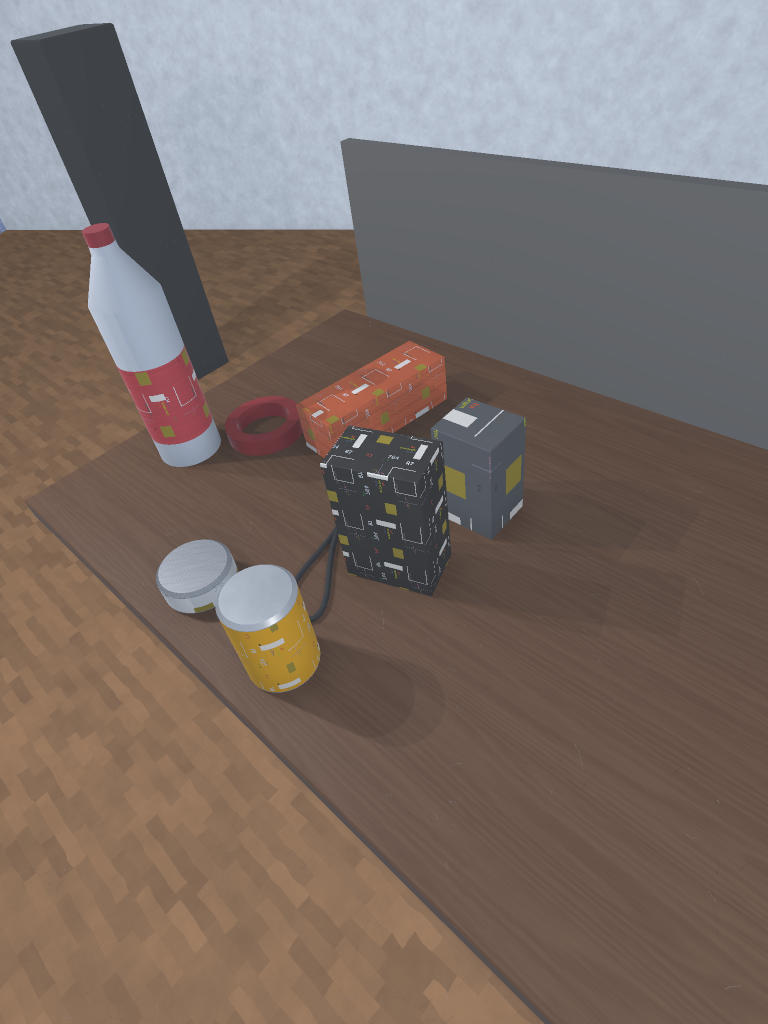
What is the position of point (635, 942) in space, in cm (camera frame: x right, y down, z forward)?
(17.2, 29.5, 42.3)

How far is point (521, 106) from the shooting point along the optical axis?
2.55 metres

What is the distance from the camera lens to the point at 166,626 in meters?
0.67

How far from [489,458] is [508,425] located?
0.05m

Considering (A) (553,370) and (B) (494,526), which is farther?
(A) (553,370)

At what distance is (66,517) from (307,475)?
326 mm

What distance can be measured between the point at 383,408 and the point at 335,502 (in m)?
0.26

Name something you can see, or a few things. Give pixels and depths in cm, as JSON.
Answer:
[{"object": "box", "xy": [482, 465], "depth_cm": 63.1}, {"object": "can", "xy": [269, 627], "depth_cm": 52.2}]

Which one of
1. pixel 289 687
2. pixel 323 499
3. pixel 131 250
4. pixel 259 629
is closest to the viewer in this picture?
pixel 259 629

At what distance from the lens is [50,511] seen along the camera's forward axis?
837 mm

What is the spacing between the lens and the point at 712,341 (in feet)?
2.56

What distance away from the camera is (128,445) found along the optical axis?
925 millimetres

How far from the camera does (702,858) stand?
0.45m

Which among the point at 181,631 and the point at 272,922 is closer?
the point at 181,631

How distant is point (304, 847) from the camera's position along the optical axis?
108.2 centimetres

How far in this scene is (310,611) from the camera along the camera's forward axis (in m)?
0.66

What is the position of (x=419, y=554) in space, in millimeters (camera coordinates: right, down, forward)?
(35, 42, 611)

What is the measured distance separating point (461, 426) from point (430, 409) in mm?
256
